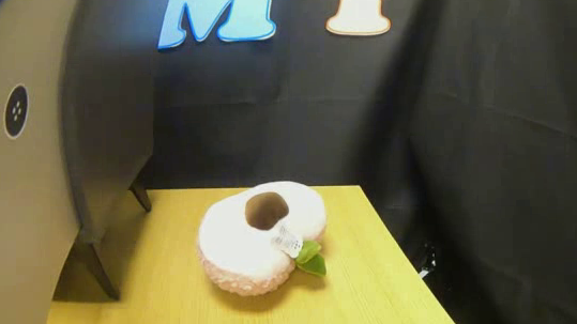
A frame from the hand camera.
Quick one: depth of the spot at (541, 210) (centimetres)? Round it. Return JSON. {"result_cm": 54}
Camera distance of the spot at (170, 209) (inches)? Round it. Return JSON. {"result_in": 27}
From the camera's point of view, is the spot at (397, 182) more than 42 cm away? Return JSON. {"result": true}
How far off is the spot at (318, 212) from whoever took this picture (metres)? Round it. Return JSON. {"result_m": 0.51}
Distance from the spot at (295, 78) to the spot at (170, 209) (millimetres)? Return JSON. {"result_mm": 471}
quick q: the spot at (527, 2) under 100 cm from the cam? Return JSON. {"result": true}
